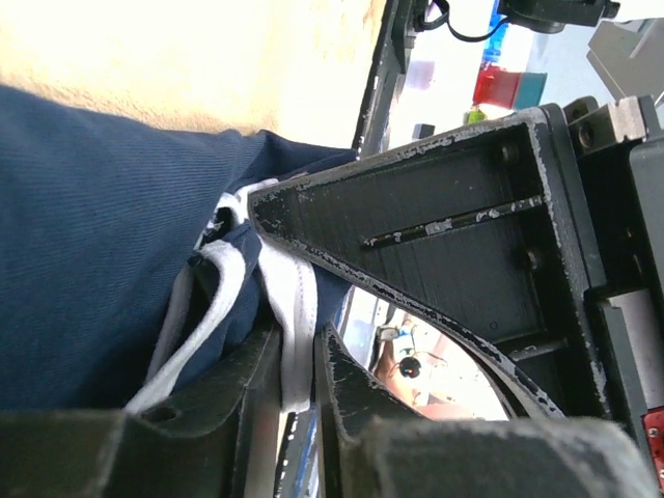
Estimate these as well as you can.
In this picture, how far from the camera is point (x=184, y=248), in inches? 3.7 in.
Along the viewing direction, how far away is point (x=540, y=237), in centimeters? 11.9 cm.
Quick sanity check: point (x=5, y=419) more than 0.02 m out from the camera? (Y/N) Y.
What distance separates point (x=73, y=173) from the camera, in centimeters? 6.3 cm.
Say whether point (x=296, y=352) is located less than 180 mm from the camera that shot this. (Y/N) Y.
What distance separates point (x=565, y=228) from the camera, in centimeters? 11.3 cm.
